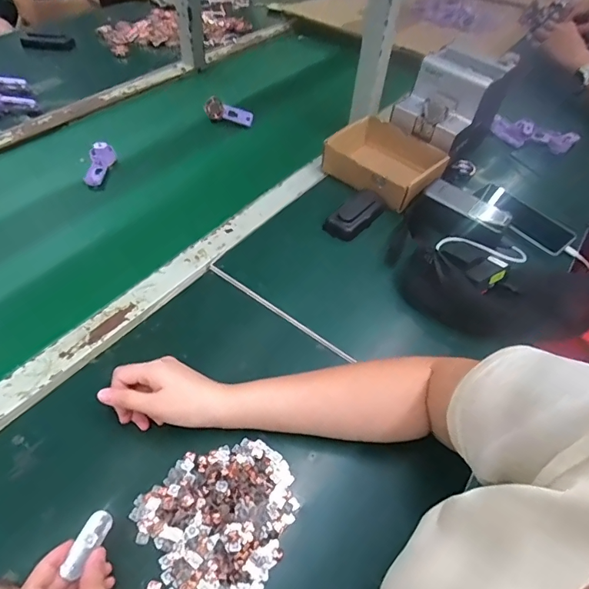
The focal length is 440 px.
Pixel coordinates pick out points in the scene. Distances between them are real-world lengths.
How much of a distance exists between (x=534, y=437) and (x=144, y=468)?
0.39 m

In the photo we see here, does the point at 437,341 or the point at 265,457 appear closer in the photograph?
the point at 265,457

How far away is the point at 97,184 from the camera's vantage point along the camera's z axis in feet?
2.27

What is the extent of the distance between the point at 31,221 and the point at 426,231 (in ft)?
2.33

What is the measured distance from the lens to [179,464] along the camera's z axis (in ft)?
1.40

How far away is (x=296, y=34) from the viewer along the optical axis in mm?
1132

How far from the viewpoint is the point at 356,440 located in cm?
44.9

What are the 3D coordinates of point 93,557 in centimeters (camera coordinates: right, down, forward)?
(-15.8, 20.7, 34.6)

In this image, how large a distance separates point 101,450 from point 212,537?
16.6cm

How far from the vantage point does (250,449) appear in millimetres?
442

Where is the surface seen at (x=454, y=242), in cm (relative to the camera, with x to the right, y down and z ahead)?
(21.9, -7.1, 60.4)

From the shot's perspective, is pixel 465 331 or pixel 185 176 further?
pixel 185 176

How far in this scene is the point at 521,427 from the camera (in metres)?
0.29

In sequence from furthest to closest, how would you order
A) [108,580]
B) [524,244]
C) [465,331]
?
[524,244]
[465,331]
[108,580]

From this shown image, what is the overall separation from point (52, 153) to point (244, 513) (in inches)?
28.54

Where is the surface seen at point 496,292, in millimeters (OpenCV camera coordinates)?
(255, -2, 558)

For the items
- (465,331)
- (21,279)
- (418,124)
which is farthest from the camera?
(21,279)

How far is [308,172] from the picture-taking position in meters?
0.74

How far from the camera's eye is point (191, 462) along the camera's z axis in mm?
428

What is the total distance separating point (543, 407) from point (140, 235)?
80.3 centimetres

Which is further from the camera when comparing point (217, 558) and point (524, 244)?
point (524, 244)

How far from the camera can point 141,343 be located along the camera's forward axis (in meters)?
0.51

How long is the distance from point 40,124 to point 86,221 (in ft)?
0.61
